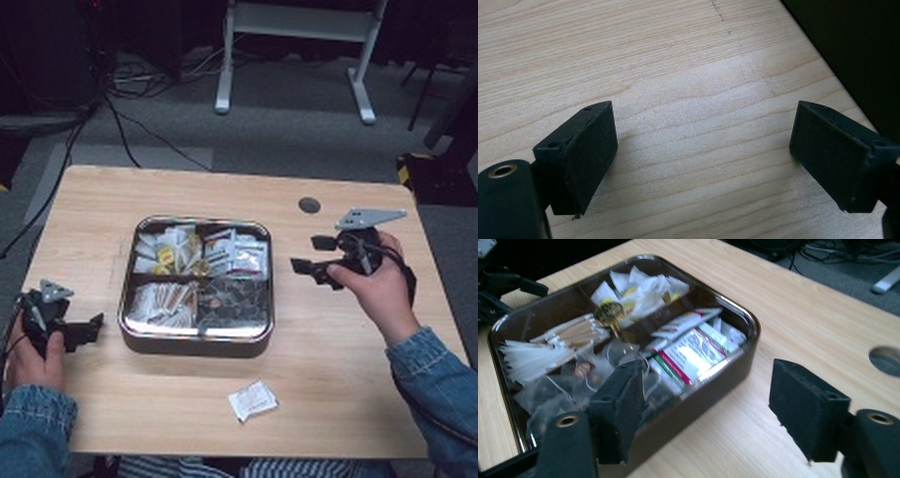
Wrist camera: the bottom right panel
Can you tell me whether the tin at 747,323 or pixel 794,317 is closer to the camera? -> The tin at 747,323
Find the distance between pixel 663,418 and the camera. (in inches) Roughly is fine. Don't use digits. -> Seven inches
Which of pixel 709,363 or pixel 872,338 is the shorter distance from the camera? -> Pixel 709,363
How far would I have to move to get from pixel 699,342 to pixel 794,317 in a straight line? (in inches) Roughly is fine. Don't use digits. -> Seven inches
